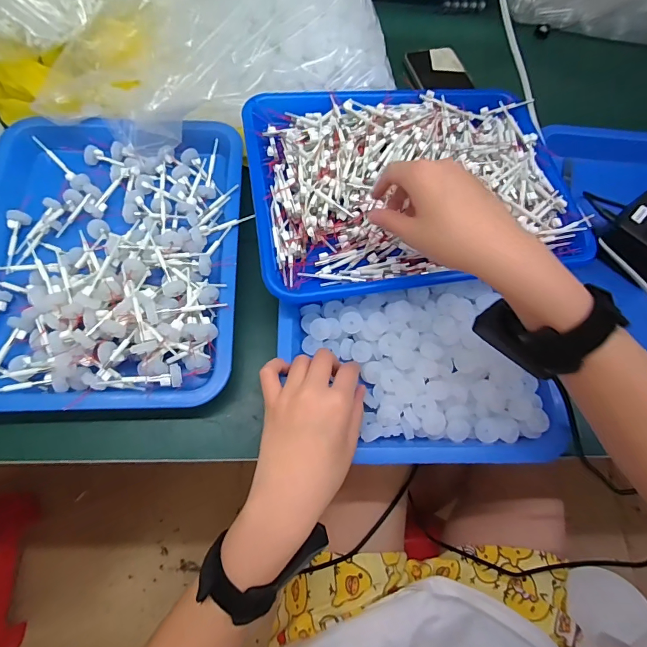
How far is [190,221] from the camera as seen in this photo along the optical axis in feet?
1.40

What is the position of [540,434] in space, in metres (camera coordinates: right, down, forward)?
(0.197, 0.101, 0.356)

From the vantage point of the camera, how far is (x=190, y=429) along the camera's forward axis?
0.37 meters

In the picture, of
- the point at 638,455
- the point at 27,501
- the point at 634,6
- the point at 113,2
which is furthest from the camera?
the point at 27,501

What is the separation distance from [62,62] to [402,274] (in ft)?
1.41

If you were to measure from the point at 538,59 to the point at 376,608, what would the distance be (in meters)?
0.83

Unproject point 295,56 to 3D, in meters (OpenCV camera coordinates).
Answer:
(-0.032, -0.304, 0.448)

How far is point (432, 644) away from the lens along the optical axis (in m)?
0.43

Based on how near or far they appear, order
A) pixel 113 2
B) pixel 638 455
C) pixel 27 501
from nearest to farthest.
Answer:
pixel 638 455, pixel 113 2, pixel 27 501

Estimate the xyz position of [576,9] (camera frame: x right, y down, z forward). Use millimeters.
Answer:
(371, -460, 576)

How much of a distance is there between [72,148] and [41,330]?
0.23 m

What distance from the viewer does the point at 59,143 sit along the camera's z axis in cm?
44.7

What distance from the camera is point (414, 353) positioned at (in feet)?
1.21

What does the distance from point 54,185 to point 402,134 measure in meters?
0.39

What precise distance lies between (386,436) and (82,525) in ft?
3.27

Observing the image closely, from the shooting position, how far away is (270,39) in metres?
0.45

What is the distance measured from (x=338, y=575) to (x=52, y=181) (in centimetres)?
56.7

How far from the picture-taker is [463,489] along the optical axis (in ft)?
2.03

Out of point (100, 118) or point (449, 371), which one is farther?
point (100, 118)

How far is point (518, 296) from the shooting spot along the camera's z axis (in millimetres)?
257

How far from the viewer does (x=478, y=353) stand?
0.37m

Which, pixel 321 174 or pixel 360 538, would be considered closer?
pixel 321 174

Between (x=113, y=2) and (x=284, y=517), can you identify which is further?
(x=113, y=2)
